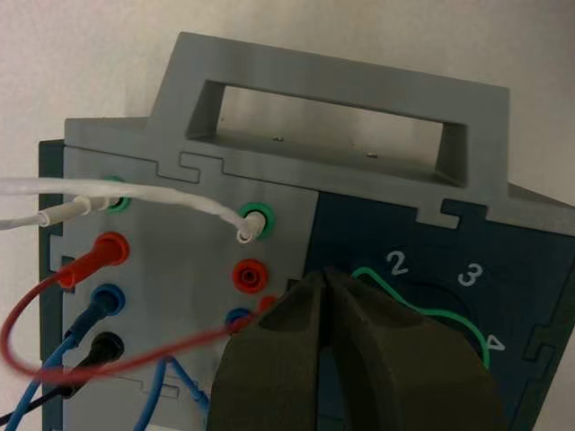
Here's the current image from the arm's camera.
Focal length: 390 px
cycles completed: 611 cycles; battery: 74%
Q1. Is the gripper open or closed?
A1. Closed, or nearly so.

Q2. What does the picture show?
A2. Dark gripper fingers are over a grey and dark panel with a handle, coloured sockets and several plugged-in cables, on a pale surface.

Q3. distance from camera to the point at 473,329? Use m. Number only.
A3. 0.131

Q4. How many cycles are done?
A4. 611 cycles have been completed.

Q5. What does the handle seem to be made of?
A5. Grey plastic.

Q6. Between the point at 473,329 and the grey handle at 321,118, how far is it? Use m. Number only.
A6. 0.139

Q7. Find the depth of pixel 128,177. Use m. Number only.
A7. 0.151

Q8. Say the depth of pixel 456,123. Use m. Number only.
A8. 0.136

